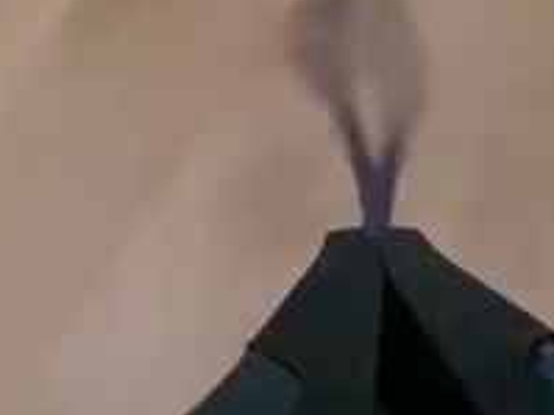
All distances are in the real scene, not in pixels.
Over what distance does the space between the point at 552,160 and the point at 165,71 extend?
0.11m

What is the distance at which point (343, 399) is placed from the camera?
0.07m

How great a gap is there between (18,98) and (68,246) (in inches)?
1.67

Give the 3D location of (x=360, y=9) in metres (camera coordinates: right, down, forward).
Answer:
(0.024, -0.056, 0.254)

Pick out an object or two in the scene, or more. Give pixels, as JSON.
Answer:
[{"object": "dark rubber band", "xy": [360, 62]}]

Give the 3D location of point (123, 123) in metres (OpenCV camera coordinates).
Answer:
(-0.039, -0.021, 0.230)

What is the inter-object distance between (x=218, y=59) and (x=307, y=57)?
0.080 ft

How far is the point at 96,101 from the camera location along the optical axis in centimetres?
23.2

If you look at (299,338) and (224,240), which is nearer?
(299,338)

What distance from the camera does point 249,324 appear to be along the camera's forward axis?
0.21 meters

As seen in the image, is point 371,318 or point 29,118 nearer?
point 371,318

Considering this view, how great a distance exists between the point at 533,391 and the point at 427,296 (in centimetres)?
2.0

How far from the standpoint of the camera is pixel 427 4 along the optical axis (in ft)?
0.84

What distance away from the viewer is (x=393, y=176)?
234 mm

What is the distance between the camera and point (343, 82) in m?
0.24

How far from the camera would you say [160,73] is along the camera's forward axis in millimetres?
237

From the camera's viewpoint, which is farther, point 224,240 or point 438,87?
point 438,87

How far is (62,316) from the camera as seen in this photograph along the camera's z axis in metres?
0.21
